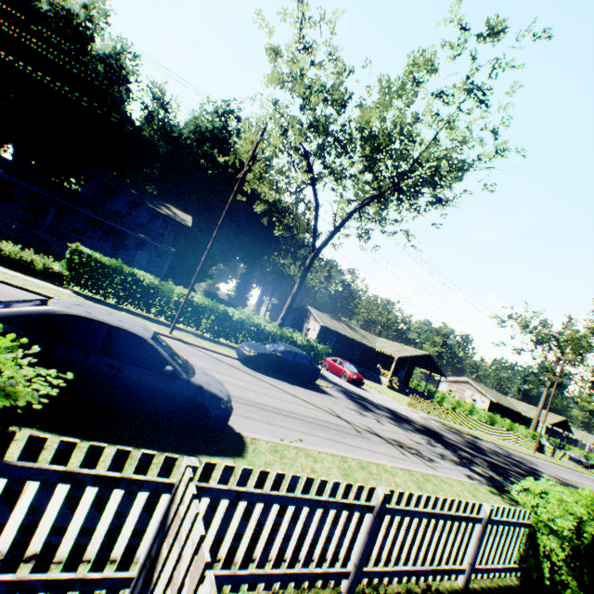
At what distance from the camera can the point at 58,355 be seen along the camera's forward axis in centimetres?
455

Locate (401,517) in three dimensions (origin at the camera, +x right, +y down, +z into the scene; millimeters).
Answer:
(1401, 2957, 3984)

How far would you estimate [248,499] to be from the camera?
291 cm

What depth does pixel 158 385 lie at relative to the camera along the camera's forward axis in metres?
5.20

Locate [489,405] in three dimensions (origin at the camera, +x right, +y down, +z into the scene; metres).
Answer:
(35.42, 19.89, 54.62)

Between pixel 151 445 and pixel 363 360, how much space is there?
42.0 m

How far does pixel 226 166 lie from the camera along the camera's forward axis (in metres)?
52.8

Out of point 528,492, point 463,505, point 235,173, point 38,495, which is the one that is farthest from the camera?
point 235,173

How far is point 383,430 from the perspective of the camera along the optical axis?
13.5 metres

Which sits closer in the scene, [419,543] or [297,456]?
[419,543]

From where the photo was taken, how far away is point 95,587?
238 centimetres

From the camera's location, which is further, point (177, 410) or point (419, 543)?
point (177, 410)

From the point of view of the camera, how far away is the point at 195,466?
260cm

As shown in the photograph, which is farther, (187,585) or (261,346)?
(261,346)

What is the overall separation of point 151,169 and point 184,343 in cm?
5137

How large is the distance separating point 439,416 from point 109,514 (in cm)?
3155

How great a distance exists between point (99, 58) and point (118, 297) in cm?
5652

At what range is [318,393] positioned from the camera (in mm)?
15672

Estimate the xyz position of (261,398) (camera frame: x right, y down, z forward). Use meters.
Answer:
(-1.25, 3.54, 10.36)

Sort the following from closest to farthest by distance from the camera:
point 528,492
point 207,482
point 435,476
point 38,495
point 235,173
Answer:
point 38,495 < point 207,482 < point 528,492 < point 435,476 < point 235,173

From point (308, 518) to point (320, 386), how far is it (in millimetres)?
15260

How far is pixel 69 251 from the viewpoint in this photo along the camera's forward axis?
15281mm

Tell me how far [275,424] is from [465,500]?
16.5ft
